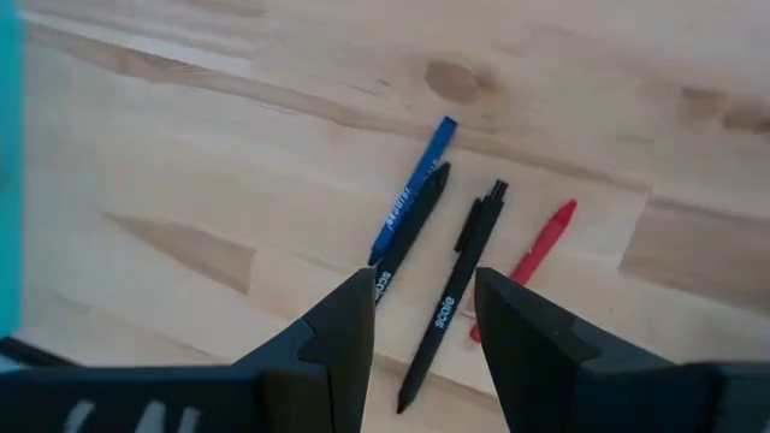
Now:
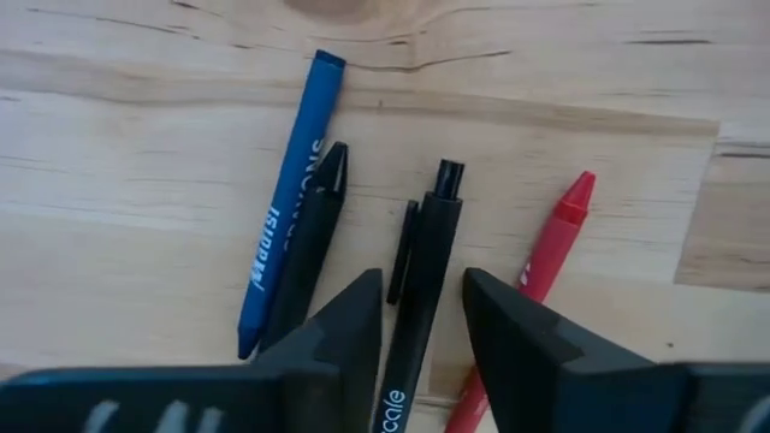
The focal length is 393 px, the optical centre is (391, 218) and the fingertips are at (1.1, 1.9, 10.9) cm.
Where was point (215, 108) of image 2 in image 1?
[388, 134]
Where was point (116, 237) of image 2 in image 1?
[321, 188]
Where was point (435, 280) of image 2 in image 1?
[481, 243]
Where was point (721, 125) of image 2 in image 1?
[653, 188]
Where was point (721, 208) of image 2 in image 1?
[650, 233]
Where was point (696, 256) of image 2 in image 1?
[632, 258]
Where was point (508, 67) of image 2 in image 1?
[541, 138]
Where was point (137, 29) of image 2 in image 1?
[358, 91]
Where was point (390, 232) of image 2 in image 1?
[463, 211]
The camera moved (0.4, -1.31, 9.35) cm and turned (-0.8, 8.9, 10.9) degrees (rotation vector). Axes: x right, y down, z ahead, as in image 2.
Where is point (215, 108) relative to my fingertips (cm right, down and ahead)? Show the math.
In image 1: (388, 134)
Lens distortion: small
With the camera's turn undone = (388, 134) rotated by (0.8, -8.9, -10.9) degrees = (310, 135)
Disparity in x = 310 - 215 = 95 px
Pixels from centre = 310 - 391 = -81 px
Depth = (focal length · move right - pixels from centre · move ahead) / disparity = (393 · 0.4 - (-81) · 9.35) / 95 = (157.2 - (-757.35)) / 95 = 914.55 / 95 = 9.6 cm
Right of the camera = (x - centre x) · depth / focal length = (215 - 391) · 9.6 / 393 = -4.3 cm
Down from the camera = (y - centre y) · depth / focal length = (108 - 218) · 9.6 / 393 = -2.7 cm
Offset = (right, down, depth) - fingertips = (-4.3, -2.7, 9.6) - (1.1, 1.9, 10.9) = (-5.4, -4.6, -1.3) cm
Would the fingertips close on that exact spot? no
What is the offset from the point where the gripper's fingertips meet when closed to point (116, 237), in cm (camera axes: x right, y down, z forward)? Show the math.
In image 1: (321, 188)
Lens distortion: small
With the camera's turn undone = (321, 188) rotated by (0.8, -8.9, -10.9) degrees = (251, 201)
Disparity in x = 251 - 116 = 135 px
Pixels from centre = 251 - 391 = -140 px
Depth = (focal length · move right - pixels from centre · move ahead) / disparity = (393 · 0.4 - (-140) · 9.35) / 135 = (157.2 - (-1309)) / 135 = 1466.2 / 135 = 10.9 cm
Right of the camera ≈ -7.8 cm
Down from the camera ≈ 0.5 cm
Offset = (right, down, depth) - fingertips = (-7.8, 0.5, 10.9) - (1.1, 1.9, 10.9) = (-8.9, -1.4, 0.0) cm
Would the fingertips close on that exact spot? no
